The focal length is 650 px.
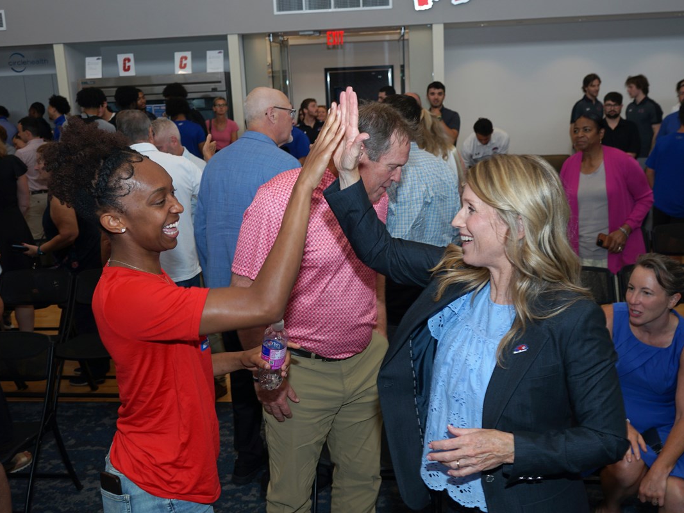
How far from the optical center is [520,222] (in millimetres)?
1526

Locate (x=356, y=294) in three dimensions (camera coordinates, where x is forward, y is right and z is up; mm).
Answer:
(2219, 50, -130)

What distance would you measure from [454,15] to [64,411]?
23.0 ft

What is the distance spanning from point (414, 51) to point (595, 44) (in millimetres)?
2962

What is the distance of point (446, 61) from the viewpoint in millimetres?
10069

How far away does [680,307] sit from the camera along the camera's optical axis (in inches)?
229

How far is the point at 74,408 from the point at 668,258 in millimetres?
3562

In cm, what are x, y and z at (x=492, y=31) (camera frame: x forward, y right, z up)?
(989, 229, 342)

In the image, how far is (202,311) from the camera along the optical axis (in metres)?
1.44

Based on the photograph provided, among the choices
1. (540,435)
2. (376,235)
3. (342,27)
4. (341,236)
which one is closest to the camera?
(540,435)

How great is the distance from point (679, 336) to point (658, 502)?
649mm

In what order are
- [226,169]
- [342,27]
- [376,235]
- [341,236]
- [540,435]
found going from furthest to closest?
1. [342,27]
2. [226,169]
3. [341,236]
4. [376,235]
5. [540,435]

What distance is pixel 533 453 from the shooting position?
1.42m

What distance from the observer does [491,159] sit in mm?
1582

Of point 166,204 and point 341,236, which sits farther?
point 341,236

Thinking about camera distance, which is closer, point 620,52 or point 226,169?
point 226,169

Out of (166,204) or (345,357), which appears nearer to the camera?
(166,204)

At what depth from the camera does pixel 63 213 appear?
416cm

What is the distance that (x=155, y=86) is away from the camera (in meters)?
9.46

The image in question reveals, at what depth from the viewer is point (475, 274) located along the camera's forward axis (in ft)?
5.59

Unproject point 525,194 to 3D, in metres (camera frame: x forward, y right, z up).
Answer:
(1.50, 0.42, 0.14)

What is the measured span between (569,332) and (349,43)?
882cm

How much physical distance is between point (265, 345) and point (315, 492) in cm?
126
